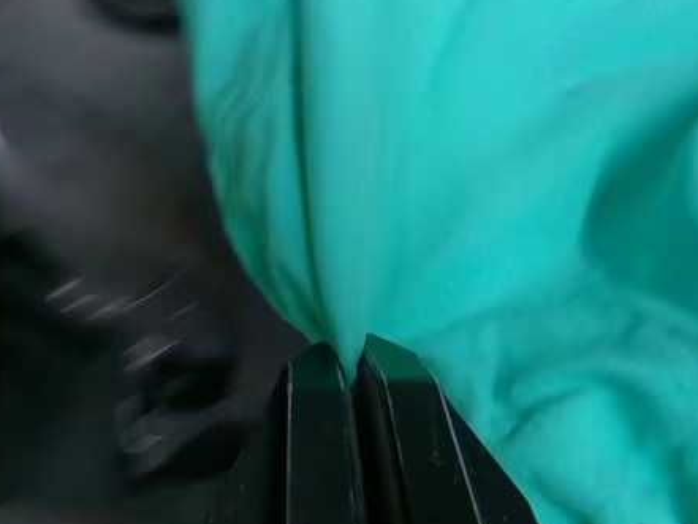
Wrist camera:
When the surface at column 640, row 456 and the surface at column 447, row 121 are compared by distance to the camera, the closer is the surface at column 640, row 456.
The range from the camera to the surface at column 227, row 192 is 109 millimetres.
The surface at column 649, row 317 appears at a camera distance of 116 millimetres.
